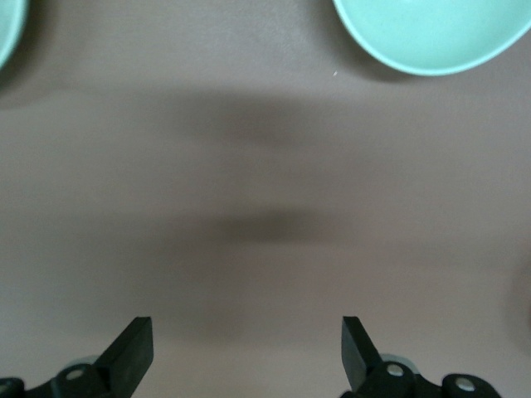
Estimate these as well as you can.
(1) how far in front of the tool tip is the blue plate @ (13,26), along the approach
Solution: 53 millimetres.
(2) What left-right and up-down translation of the end effector aligns it with the blue plate @ (13,26), leaving depth alone?
Solution: Left: 150 millimetres / up: 169 millimetres.
